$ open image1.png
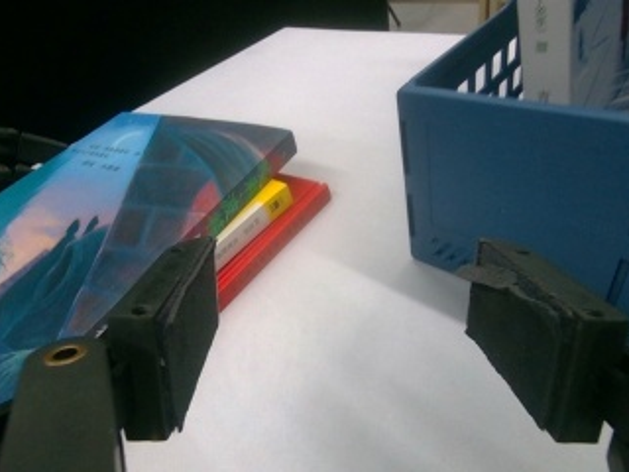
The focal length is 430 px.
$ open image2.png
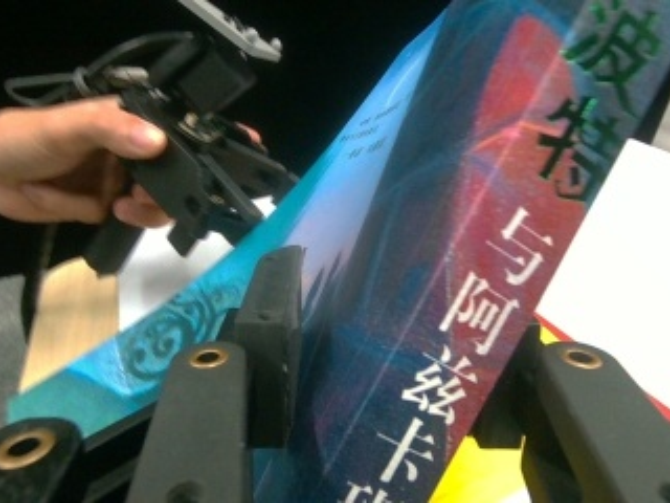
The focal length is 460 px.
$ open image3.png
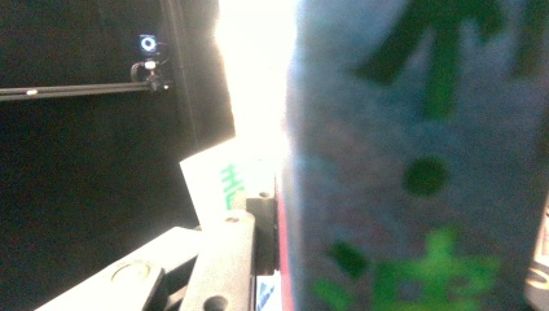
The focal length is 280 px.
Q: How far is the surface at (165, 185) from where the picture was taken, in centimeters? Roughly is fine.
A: 152cm
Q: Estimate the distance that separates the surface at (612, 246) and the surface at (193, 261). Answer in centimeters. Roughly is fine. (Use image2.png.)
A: 29cm
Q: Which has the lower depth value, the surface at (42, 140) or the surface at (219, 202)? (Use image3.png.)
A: the surface at (219, 202)
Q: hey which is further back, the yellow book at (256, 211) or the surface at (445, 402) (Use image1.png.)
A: the yellow book at (256, 211)
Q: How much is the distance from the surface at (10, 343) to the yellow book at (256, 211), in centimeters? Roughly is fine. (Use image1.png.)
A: 13cm
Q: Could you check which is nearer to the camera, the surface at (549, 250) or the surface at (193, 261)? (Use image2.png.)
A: the surface at (549, 250)
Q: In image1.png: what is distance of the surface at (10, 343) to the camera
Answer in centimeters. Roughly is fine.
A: 17cm
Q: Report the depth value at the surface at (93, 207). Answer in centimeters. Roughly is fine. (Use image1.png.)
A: 24cm
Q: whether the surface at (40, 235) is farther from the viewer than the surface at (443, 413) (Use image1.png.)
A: yes
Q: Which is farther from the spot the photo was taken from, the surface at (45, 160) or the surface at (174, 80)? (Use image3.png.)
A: the surface at (174, 80)
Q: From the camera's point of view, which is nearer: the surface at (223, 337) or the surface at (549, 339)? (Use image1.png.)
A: the surface at (549, 339)
